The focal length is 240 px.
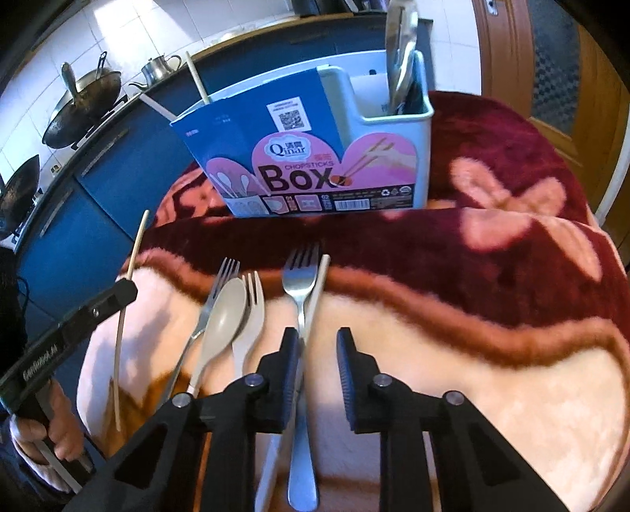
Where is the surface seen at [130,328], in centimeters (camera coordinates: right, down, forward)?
(-18.9, 5.6, 18.9)

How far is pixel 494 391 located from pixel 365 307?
0.297ft

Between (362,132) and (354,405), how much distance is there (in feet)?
0.454

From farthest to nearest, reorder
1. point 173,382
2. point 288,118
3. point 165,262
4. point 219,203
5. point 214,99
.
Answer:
point 219,203 > point 165,262 > point 214,99 > point 173,382 > point 288,118

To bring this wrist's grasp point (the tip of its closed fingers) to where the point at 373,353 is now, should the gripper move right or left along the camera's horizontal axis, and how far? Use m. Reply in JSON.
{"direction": "right", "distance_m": 0.030}

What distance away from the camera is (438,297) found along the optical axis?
127 millimetres

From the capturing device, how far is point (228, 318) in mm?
151

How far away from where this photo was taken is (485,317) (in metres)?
0.111

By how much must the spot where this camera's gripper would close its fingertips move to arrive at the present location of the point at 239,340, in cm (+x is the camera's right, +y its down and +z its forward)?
(-5.0, 0.6, 1.5)

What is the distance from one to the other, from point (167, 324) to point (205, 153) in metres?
0.144

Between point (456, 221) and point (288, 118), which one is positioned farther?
point (456, 221)

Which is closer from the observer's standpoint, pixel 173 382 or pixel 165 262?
pixel 173 382

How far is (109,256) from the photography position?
1.551 ft

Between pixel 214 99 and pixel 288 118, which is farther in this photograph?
pixel 214 99

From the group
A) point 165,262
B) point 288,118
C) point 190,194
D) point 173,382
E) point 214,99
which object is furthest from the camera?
point 190,194

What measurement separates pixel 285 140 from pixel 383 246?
94mm

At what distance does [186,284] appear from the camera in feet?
0.625

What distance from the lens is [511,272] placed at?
118 millimetres

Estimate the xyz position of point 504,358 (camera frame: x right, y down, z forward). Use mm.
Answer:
(103, 46, 95)

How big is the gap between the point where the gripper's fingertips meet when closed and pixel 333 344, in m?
0.009

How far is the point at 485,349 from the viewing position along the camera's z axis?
0.335ft

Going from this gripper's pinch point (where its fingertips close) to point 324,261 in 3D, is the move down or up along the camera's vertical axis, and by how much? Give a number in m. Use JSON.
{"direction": "up", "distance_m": 0.044}

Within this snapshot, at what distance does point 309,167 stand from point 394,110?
79 millimetres

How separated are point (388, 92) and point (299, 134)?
0.087m

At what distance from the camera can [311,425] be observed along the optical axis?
4.29 inches

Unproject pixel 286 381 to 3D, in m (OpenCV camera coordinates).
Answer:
(-0.011, 0.040, 0.083)

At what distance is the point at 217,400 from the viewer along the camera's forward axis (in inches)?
2.69
